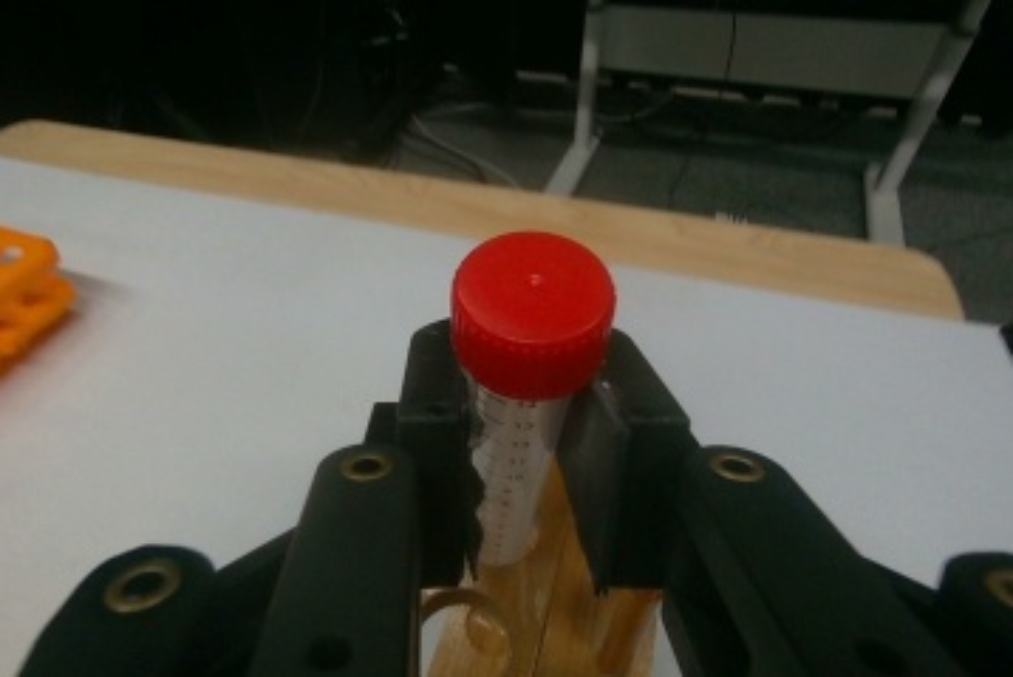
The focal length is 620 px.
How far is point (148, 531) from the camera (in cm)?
25.4
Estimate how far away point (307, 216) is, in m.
0.420
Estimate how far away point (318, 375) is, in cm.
31.4
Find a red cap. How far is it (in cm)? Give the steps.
Location: (533, 290)
Edge pixels: (531, 233), (531, 397)
Span in the image = 397 - 233 = 164 px
Physical span ≈ 2.2 cm
Depth = focal length * physical span / span in the image = 620 * 2.2 / 164 = 8.3 cm
